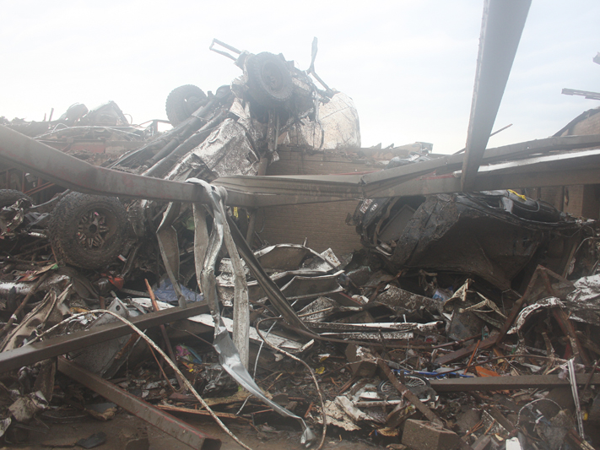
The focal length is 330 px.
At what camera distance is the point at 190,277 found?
5325mm

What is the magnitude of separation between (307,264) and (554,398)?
3.25 meters

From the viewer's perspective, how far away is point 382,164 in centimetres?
795

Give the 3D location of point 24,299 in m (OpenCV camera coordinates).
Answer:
(-3.35, 0.90, 4.14)

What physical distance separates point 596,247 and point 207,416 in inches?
238

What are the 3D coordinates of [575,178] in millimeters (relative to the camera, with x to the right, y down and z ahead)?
(1896, -319, 2217)

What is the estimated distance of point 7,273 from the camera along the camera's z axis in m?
4.91

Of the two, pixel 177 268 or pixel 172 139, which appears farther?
pixel 172 139

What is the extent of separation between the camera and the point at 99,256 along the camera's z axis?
16.1ft

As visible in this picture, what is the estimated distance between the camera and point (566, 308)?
10.7 feet

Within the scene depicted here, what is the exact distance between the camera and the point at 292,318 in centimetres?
294

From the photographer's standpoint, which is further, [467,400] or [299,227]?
[299,227]

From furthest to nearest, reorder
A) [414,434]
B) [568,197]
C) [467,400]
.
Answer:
[568,197]
[467,400]
[414,434]

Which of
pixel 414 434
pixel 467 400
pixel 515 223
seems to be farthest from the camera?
pixel 515 223

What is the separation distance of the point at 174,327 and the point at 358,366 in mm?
2051

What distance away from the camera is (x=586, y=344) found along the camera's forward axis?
3.16 meters

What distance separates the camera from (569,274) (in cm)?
478

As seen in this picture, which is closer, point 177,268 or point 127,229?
point 177,268

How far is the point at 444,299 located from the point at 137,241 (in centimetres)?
493

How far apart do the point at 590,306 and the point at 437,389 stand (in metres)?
1.74

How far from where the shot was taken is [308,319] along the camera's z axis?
4151 mm

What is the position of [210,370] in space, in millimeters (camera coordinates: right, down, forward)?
(-862, 1404, 3233)

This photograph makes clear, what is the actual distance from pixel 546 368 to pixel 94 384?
13.1 ft
